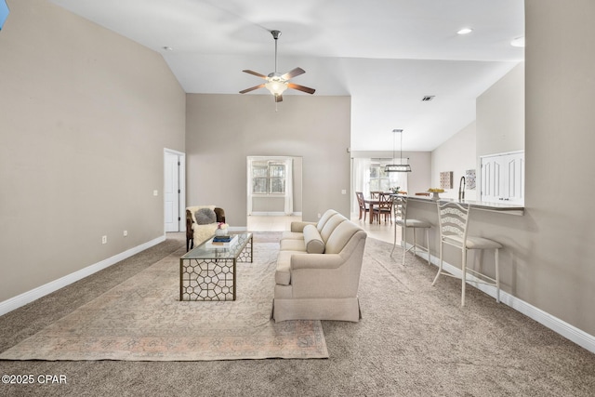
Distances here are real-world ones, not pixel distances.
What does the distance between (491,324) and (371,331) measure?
3.58 ft

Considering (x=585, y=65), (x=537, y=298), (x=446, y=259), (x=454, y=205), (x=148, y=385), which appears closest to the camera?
(x=148, y=385)

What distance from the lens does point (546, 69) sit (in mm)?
2479

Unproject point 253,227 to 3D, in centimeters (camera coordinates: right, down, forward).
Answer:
(-124, 81, 794)

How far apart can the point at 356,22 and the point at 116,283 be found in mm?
4434

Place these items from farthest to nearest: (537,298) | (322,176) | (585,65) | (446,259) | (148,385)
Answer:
(322,176) → (446,259) → (537,298) → (585,65) → (148,385)

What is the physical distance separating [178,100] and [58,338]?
557 centimetres

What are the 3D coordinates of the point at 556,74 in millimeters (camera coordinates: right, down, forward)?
(2177, -1040, 2379)

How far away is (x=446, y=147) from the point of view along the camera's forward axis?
10242mm

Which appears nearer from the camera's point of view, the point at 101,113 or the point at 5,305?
the point at 5,305

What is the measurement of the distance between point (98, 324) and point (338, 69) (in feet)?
19.2

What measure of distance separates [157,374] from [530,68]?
3.94 meters

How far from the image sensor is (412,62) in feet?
18.5

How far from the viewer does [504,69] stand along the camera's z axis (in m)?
5.93

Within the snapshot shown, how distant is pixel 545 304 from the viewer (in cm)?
245

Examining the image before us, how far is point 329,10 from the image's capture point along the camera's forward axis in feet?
11.0

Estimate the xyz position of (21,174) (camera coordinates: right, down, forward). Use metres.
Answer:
(-2.76, -0.24, 2.83)

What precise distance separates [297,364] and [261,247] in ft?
11.3

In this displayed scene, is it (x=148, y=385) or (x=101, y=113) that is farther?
(x=101, y=113)

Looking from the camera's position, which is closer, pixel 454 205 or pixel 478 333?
pixel 478 333

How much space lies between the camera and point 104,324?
2418 millimetres

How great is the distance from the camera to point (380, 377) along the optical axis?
178cm

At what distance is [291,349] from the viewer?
206cm
